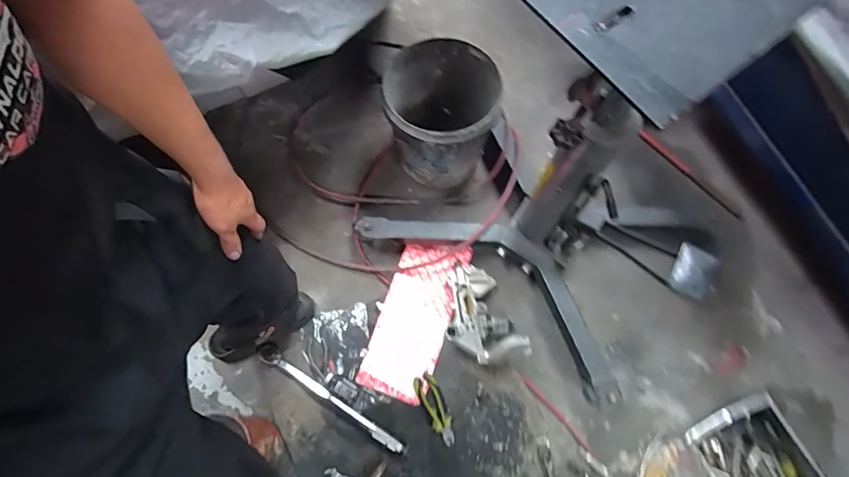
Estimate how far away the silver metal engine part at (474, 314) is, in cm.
117.3
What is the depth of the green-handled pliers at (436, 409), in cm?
112.2
